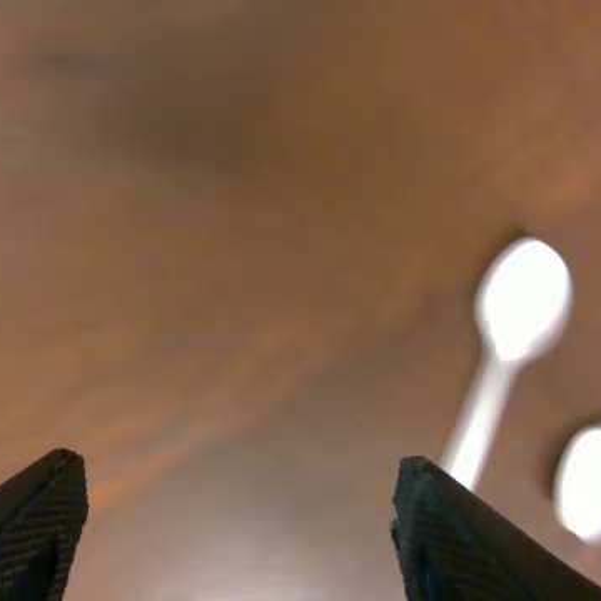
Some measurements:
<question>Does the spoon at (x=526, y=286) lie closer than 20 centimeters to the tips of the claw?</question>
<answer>No</answer>
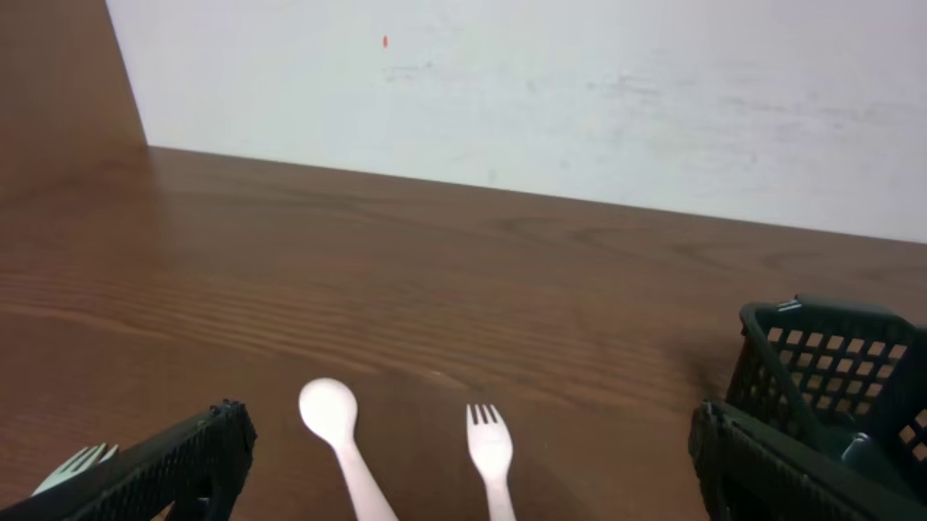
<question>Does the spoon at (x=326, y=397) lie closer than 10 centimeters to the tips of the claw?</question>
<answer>No</answer>
